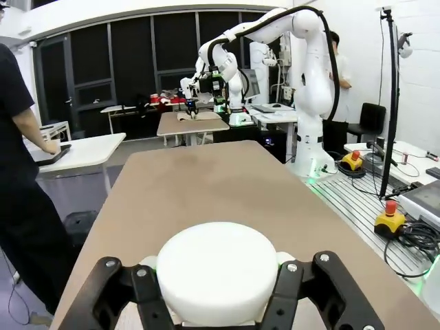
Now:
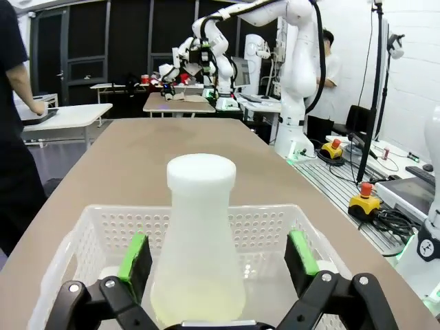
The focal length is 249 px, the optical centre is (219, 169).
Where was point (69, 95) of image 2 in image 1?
[79, 121]
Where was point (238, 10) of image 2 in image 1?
[244, 30]
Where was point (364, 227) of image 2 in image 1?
[390, 245]
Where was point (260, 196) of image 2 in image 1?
[290, 238]
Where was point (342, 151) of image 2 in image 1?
[362, 161]
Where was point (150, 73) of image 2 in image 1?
[159, 92]
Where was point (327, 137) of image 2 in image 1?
[345, 147]
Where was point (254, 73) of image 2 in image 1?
[262, 80]
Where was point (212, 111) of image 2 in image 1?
[226, 128]
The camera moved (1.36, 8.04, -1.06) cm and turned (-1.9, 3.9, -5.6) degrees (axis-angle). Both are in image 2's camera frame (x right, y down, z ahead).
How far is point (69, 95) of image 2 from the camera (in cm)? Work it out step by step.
Same point in image 1: (79, 121)
Lens distortion: too large to triangulate
Depth by eye: about 416.6 cm
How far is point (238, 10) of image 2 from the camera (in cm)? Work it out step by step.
Same point in image 1: (244, 30)
Lens distortion: too large to triangulate
Depth by eye: about 86.6 cm
